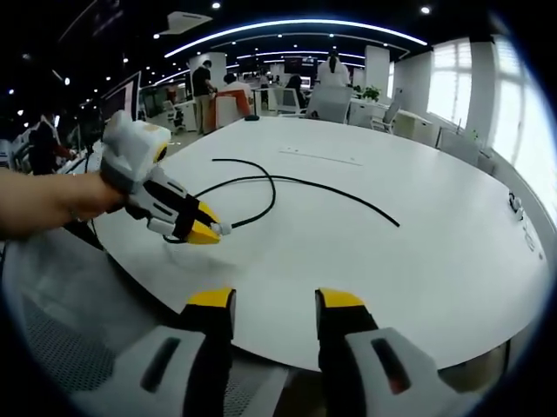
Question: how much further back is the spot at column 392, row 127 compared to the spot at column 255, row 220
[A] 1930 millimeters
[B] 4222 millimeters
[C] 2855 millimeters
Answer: [A] 1930 millimeters

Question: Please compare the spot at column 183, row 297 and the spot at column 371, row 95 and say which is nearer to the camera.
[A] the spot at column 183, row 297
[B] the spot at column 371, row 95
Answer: [A] the spot at column 183, row 297

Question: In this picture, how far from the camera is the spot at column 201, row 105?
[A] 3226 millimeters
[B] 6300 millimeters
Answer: [A] 3226 millimeters

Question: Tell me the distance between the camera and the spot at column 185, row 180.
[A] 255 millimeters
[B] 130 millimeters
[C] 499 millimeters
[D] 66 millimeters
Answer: [C] 499 millimeters

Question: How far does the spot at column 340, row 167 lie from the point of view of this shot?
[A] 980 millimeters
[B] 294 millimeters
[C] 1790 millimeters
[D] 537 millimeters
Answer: [D] 537 millimeters

